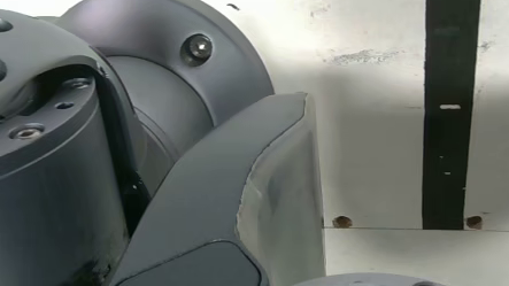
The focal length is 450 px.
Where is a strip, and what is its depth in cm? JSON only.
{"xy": [450, 60], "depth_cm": 17.9}
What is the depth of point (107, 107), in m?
0.11
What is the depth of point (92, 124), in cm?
10.1
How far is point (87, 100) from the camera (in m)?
0.10
